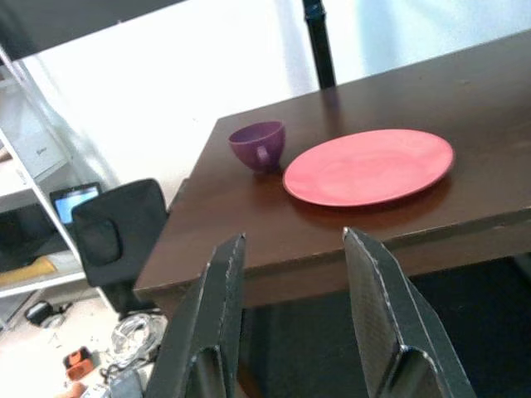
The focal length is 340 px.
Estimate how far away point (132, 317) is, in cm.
130.2
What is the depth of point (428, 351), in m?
0.064
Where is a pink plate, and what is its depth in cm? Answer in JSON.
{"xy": [369, 166], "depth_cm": 46.7}
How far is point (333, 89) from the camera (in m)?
0.865
